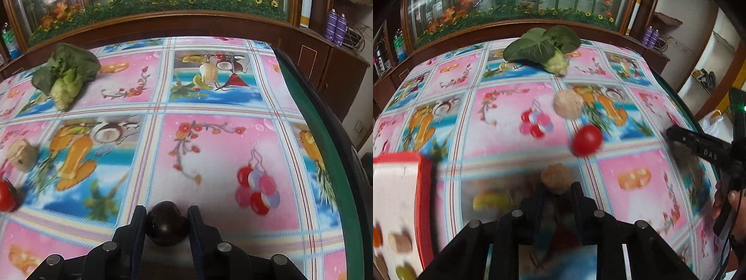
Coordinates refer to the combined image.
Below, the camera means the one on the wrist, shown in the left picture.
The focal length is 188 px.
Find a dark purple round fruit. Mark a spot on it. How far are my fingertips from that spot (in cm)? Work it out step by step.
Where the fingertips would meet: at (166, 213), depth ≈ 12.9 cm
Dark purple round fruit: at (166, 227), depth ≈ 10.4 cm
Forward = object depth − fingertip depth = 10.4 − 12.9 = -2.5 cm
Right of the fingertips ≈ 0.0 cm
Down from the fingertips ≈ 0.1 cm
Distance = √(forward² + right² + down²) = √((-2.5)² + 0.0² + 0.1²) = 2.5 cm
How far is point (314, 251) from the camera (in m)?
0.097
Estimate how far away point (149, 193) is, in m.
0.145
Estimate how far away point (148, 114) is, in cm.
20.3
